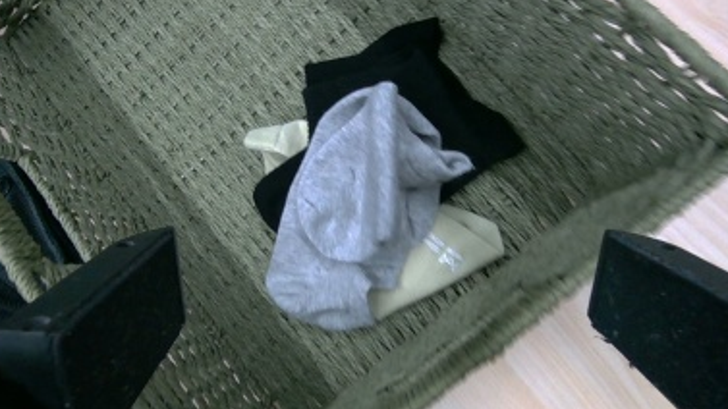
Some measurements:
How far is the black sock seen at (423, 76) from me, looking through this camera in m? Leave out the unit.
0.241
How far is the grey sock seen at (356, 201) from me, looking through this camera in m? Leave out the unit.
0.232
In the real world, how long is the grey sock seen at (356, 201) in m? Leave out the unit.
0.137
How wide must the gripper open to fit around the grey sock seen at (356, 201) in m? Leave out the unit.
0.080
